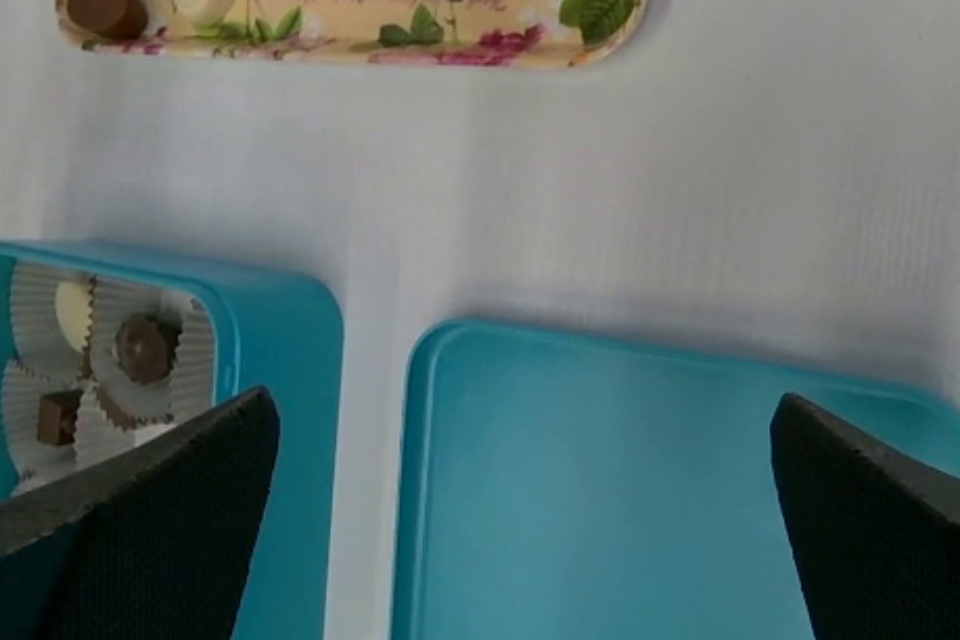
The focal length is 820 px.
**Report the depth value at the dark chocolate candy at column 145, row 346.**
roughly 35.4cm

